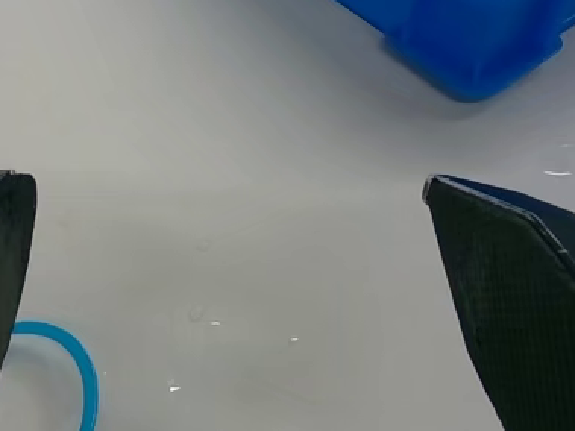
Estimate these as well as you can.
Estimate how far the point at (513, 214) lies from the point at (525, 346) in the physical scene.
16 mm
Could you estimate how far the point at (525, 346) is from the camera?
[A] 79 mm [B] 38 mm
[A] 79 mm
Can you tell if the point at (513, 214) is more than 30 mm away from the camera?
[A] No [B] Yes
[B] Yes
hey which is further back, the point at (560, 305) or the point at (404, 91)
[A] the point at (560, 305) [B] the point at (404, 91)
[B] the point at (404, 91)
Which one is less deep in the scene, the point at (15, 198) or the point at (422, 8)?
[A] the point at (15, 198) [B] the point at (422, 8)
[A] the point at (15, 198)
